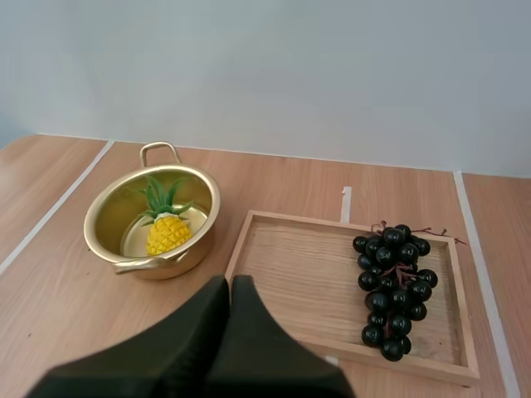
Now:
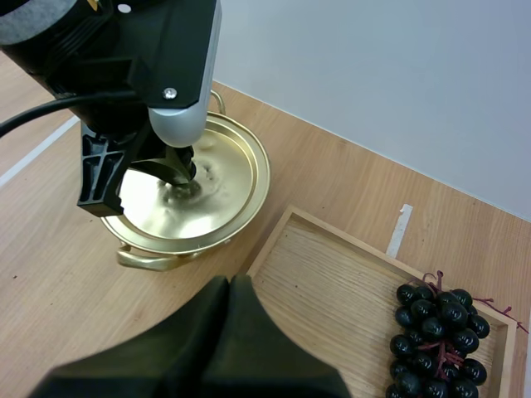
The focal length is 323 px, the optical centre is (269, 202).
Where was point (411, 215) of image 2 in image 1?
[351, 192]
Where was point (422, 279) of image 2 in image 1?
[371, 230]
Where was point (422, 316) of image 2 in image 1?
[374, 251]
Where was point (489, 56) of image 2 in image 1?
[348, 58]
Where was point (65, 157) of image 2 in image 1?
[56, 232]
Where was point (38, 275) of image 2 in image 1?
[50, 328]
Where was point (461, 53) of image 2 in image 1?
[331, 62]
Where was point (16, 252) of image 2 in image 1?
[26, 316]
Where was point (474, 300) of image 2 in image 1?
[415, 231]
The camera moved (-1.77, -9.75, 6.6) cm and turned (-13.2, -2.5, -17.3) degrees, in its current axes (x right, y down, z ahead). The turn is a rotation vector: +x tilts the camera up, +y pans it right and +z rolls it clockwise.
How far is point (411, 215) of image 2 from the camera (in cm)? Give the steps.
In image 1: (351, 192)
Lens distortion: small
Corrected for the turn = (351, 192) rotated by (13.2, 2.5, 17.3) degrees = (379, 145)
Disparity in y = 145 - 215 = -70 px
Pixels from centre = 145 - 202 = -57 px
Depth = (focal length * move down - pixels from centre * move ahead) / disparity = (323 * (-9.75) - (-57) * 6.6) / (-70) = (-3149.25 - (-376.2)) / (-70) = -2773.05 / (-70) = 39.6 cm
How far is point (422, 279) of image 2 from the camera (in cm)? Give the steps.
In image 1: (371, 230)
Lens distortion: small
Corrected for the turn = (371, 230) rotated by (13.2, 2.5, 17.3) degrees = (384, 188)
Disparity in y = 188 - 279 = -91 px
Pixels from centre = 188 - 202 = -14 px
Depth = (focal length * move down - pixels from centre * move ahead) / disparity = (323 * (-9.75) - (-14) * 6.6) / (-91) = (-3149.25 - (-92.4)) / (-91) = -3056.85 / (-91) = 33.6 cm
